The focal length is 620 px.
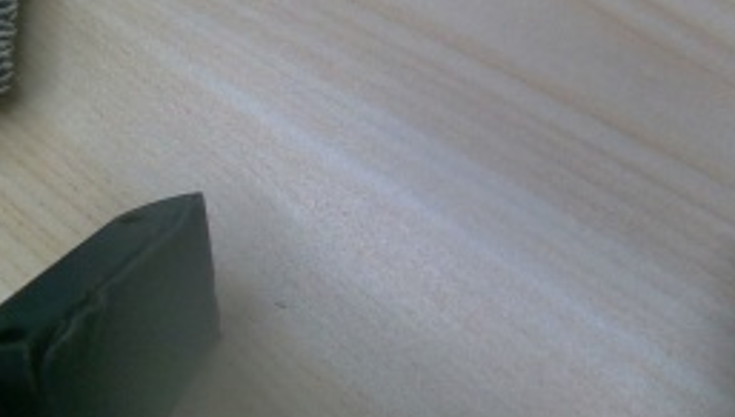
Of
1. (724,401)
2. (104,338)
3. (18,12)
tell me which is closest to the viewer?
(104,338)

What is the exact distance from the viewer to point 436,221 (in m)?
0.110

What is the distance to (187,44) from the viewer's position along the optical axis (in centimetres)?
13.3

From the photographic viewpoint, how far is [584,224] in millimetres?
106

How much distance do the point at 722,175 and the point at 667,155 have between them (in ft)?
0.033

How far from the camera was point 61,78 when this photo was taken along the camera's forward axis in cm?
13.2

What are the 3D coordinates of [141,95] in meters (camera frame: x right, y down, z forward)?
(-0.044, -0.023, 0.128)

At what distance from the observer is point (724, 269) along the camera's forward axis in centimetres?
9.9

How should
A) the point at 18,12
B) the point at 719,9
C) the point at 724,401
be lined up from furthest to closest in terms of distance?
1. the point at 18,12
2. the point at 719,9
3. the point at 724,401

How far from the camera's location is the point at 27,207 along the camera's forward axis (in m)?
0.121

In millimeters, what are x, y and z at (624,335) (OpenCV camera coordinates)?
(42, 21, 97)

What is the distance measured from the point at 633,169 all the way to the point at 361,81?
0.055m

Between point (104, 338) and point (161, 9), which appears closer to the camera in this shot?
point (104, 338)

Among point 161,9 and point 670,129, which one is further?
point 161,9

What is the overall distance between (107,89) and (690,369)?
0.392ft

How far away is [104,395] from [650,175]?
91 millimetres

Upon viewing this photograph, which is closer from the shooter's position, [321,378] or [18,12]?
[321,378]

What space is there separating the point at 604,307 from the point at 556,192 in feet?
0.072

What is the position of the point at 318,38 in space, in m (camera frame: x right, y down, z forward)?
(-0.010, -0.035, 0.129)

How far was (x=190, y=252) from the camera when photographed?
0.270 feet

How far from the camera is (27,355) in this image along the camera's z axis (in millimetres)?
55

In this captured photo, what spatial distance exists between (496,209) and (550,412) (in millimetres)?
35

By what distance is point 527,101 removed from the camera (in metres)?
0.117
